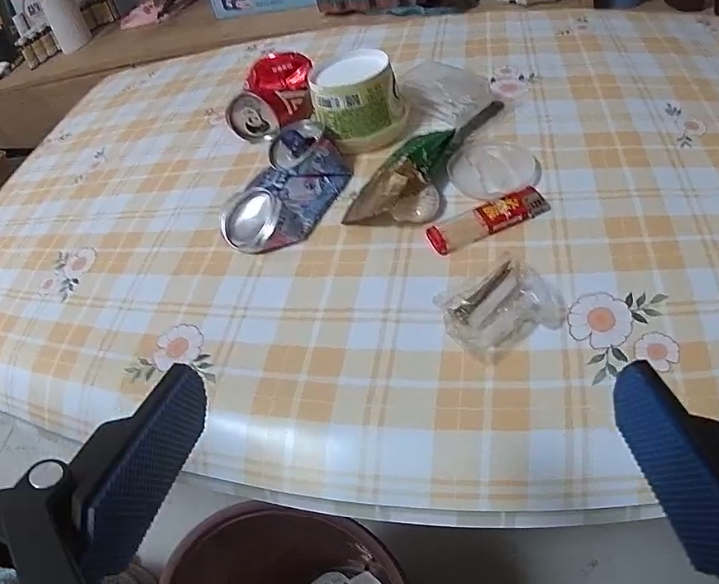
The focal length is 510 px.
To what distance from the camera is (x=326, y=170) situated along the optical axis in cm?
39.7

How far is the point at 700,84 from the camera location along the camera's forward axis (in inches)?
15.43

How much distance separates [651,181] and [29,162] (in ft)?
2.51

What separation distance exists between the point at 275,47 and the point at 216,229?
0.37 m

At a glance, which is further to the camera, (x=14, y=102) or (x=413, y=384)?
(x=14, y=102)

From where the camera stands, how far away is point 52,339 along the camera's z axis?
1.197 ft

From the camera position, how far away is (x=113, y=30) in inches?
44.85

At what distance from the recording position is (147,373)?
32.2cm

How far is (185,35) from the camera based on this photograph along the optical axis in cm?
90.9

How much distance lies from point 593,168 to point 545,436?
0.22 m

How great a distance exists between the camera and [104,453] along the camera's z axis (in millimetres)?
79

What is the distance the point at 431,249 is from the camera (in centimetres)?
33.7

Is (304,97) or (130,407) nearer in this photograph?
(130,407)

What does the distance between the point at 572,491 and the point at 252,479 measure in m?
0.17

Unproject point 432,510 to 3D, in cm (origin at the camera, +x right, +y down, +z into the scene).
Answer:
(3.5, 11.5, 24.7)

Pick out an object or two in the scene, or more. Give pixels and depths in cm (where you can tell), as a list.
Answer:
- clear wrapper [497,309]
- red can [273,90]: 43.7 cm
- green packet [402,177]: 34.6 cm
- crushed blue can [288,197]: 39.1 cm
- green cup [357,99]: 38.7 cm
- red tube [488,217]: 33.0 cm

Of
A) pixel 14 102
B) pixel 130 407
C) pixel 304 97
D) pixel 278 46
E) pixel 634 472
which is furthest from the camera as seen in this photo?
pixel 14 102

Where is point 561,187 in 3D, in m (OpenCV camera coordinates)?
(0.147, -0.075, 0.345)
